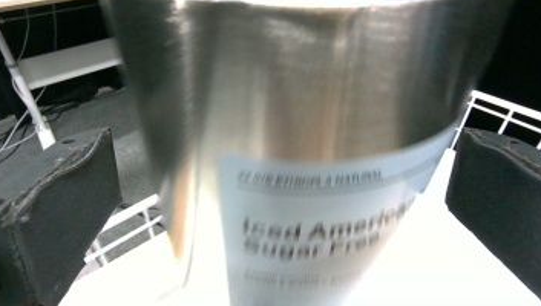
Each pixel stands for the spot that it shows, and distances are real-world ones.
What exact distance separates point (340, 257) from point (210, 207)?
0.031 m

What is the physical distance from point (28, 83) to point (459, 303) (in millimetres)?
1867

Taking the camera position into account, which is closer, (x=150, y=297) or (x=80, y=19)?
(x=150, y=297)

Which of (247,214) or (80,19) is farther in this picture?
(80,19)

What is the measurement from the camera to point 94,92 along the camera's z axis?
1958mm

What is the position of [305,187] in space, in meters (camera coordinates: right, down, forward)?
(0.007, 0.006, 0.063)

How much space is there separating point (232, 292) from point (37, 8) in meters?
1.905

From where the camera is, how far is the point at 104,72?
1971 mm

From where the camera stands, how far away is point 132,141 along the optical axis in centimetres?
168.4

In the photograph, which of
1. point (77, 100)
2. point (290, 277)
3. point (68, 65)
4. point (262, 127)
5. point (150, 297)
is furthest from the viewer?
point (77, 100)

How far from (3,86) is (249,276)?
84.31 inches

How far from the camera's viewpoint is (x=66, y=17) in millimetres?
1590

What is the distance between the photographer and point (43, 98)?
177.6 centimetres

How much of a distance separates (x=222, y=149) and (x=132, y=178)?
1.556 metres

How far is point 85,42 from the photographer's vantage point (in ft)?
5.610

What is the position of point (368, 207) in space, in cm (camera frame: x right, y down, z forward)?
(2.0, 1.1, 6.8)

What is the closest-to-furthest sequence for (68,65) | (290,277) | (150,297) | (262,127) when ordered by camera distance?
(262,127)
(290,277)
(150,297)
(68,65)

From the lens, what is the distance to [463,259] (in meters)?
0.205

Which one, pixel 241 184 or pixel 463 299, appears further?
pixel 463 299

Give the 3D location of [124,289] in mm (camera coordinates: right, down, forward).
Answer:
(-81, 76, 182)

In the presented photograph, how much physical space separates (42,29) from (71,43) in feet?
0.467

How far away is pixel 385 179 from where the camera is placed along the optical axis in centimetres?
6.5

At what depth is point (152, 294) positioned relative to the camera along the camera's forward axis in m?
0.178
